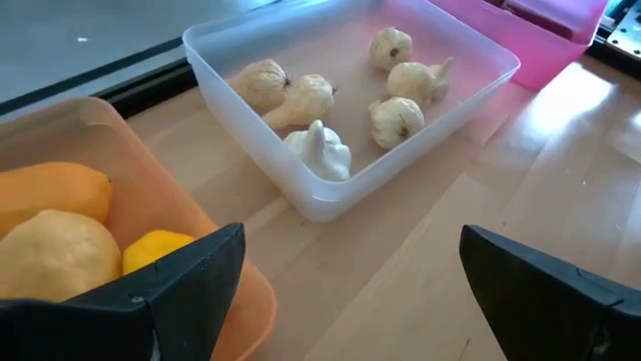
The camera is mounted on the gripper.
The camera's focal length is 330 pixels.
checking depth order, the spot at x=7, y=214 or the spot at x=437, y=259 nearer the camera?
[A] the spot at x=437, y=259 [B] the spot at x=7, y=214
[B]
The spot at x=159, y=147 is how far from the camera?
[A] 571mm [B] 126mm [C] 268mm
[C]
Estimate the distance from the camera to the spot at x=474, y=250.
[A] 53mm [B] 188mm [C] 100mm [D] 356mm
[C]
